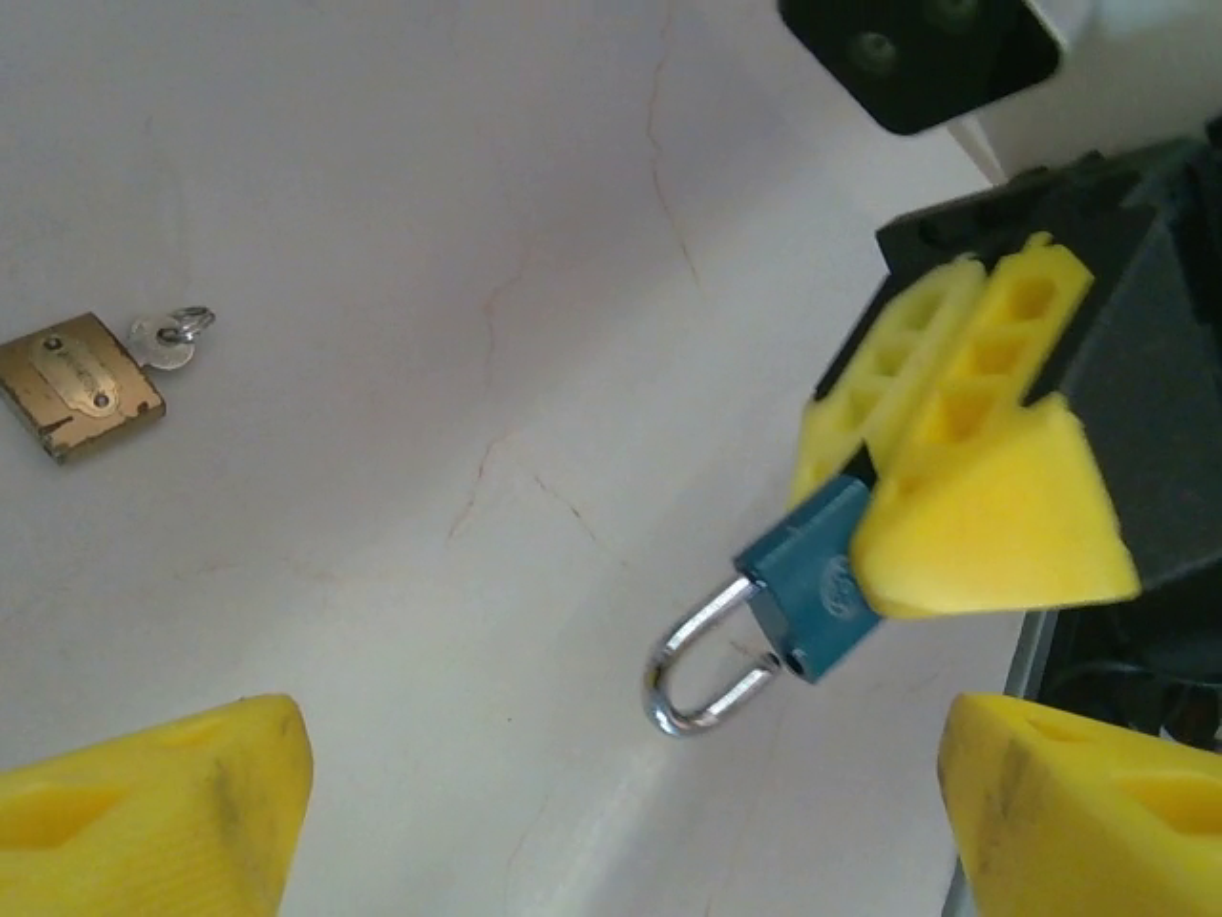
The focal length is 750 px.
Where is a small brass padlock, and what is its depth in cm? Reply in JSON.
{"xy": [77, 388], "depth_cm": 17.2}
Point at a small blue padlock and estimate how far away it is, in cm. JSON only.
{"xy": [818, 583], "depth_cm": 11.7}
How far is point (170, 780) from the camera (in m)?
0.071
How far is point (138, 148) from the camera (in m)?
0.213
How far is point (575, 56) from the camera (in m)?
0.334
